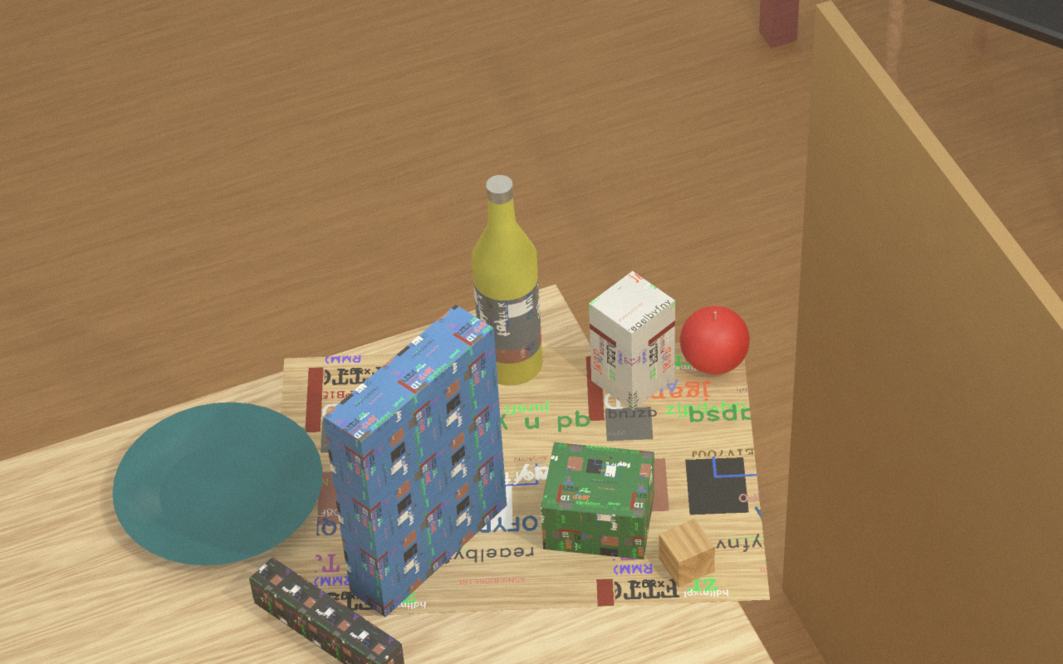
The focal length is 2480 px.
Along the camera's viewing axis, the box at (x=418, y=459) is 2.65 meters out.
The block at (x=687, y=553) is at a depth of 2.75 meters.
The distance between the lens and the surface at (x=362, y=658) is 2.68 meters.
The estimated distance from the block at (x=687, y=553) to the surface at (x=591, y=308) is 0.32 meters.
